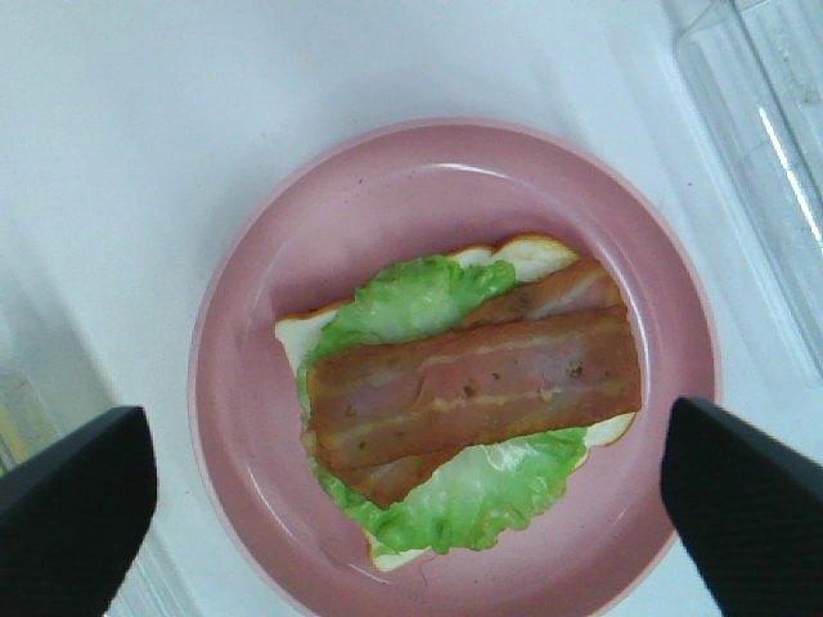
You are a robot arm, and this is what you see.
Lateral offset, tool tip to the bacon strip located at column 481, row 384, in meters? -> Just about 0.029 meters to the right.
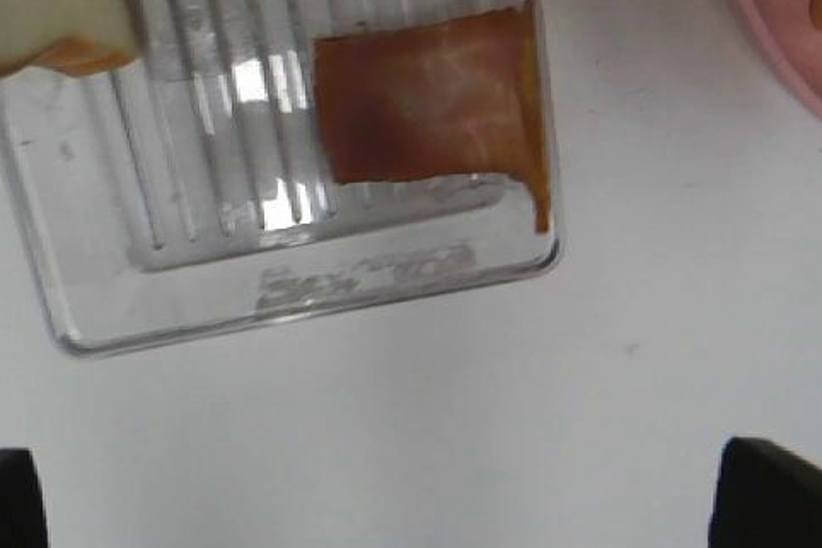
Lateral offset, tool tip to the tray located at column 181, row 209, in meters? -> Just about 0.057 meters to the left.
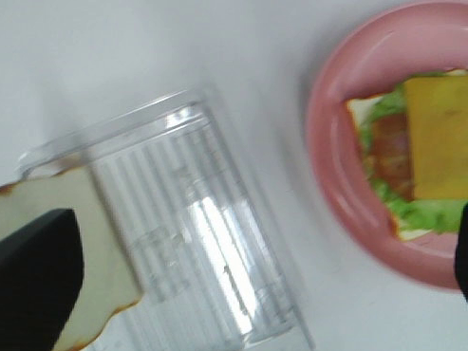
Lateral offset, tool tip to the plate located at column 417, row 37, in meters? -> Just about 0.116 meters to the right.
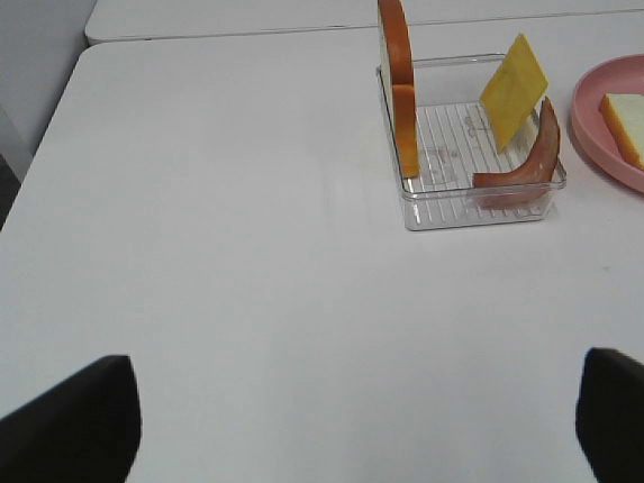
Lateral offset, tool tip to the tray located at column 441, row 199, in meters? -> Just about 0.072 meters to the right.
